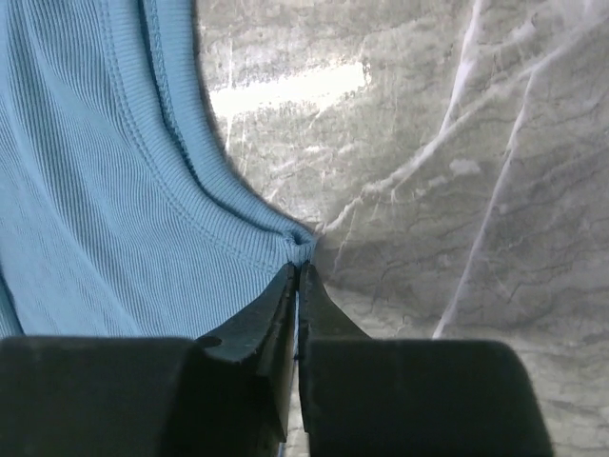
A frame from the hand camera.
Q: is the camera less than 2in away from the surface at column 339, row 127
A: No
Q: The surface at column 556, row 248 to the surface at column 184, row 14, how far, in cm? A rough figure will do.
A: 15cm
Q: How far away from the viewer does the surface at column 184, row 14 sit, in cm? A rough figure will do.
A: 13cm
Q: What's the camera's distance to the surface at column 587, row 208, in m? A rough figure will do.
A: 0.11m
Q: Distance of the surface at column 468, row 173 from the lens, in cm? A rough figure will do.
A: 12cm
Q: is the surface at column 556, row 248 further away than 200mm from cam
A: No
